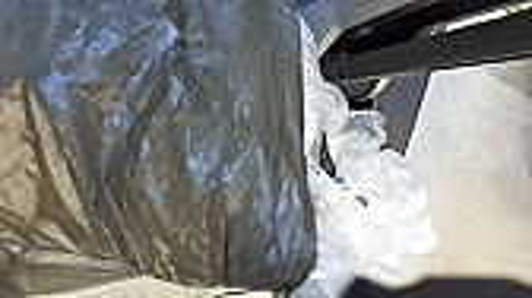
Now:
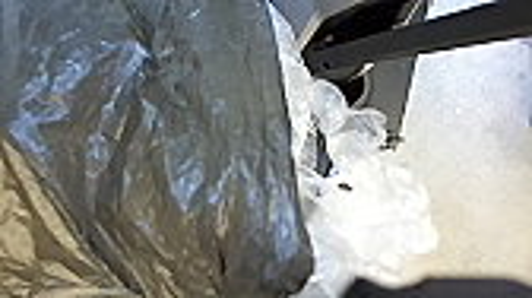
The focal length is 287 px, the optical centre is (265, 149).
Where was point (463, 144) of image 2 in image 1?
[464, 188]
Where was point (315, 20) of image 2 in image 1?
[334, 30]
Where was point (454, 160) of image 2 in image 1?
[453, 203]
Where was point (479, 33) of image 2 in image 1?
[494, 49]
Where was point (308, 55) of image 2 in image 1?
[325, 63]
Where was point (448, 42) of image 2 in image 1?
[461, 56]
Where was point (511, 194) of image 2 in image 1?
[508, 247]
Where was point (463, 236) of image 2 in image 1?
hidden
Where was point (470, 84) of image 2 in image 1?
[474, 129]
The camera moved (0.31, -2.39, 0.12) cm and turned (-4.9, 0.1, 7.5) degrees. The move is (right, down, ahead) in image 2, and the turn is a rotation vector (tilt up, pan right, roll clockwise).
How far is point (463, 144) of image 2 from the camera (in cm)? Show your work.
Match in image 1: (464, 188)
Lens distortion: small
With the camera's turn undone = (464, 188) rotated by (4.9, -0.1, -7.5) degrees = (464, 137)
Parallax in y = 137 - 144 = -7 px, too small to triangulate
Depth ≈ 109.9 cm
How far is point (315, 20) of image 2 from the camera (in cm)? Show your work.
Match in image 1: (334, 30)
Lens distortion: small
With the camera's turn undone = (334, 30) rotated by (4.9, -0.1, -7.5) degrees = (318, -8)
Parallax in y = -8 - 20 = -28 px
Pixels from centre = -8 - 149 = -157 px
Depth = (focal length * move down - pixels from centre * move ahead) / parallax = (287 * (-2.39) - (-157) * 0.12) / (-28) = (-685.93 - (-18.84)) / (-28) = -667.09 / (-28) = 23.8 cm
